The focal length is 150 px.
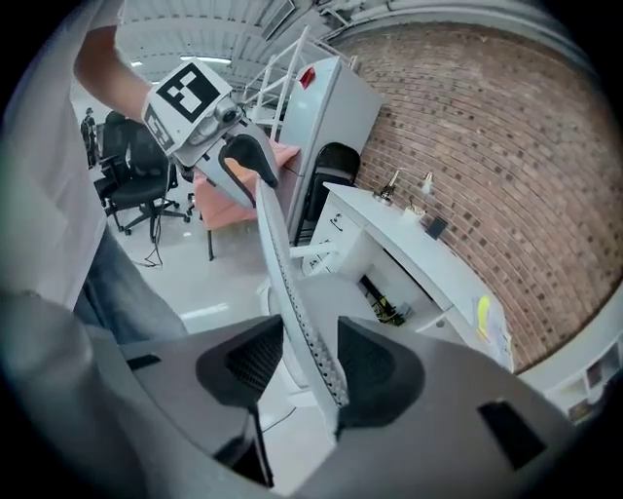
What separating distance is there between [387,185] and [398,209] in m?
0.195

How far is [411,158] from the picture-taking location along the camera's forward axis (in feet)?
2.835

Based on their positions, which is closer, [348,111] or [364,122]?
[348,111]

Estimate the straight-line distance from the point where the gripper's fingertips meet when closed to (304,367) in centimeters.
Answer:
4.0

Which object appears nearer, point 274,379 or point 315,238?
point 274,379

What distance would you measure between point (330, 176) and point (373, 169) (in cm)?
41.3

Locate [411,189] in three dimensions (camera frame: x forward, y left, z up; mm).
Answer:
(917, -724, 405)

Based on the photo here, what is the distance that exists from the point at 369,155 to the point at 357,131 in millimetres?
259

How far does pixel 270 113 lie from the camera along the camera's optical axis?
1.728 m

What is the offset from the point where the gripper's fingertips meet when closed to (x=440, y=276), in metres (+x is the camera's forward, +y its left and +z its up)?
(0.334, -0.487, -0.063)

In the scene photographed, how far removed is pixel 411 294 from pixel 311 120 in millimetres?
1357

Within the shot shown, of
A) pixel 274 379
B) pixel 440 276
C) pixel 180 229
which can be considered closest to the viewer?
pixel 440 276

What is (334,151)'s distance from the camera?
0.956 metres

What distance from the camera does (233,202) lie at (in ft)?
3.002

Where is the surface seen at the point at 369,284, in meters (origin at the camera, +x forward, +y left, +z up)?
(1.258, -0.521, -0.352)

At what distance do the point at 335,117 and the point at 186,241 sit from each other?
5.017ft

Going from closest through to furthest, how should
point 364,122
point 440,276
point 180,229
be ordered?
point 440,276 → point 364,122 → point 180,229

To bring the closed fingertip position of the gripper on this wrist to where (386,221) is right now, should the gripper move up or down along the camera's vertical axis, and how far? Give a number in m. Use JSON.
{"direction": "up", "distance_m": 0.168}

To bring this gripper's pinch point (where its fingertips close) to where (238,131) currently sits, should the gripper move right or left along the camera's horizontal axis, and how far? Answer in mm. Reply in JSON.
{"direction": "left", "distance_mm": 92}

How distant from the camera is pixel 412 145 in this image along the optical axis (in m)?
0.832

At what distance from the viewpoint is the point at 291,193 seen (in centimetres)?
110.4

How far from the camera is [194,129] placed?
0.111 meters

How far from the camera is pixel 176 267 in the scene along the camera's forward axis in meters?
0.871

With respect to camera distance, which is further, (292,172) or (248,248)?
(248,248)

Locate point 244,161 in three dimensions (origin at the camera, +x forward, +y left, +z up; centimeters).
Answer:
(20.8, 10.8, 13.5)

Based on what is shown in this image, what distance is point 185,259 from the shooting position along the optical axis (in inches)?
37.23

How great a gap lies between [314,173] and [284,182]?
280 millimetres
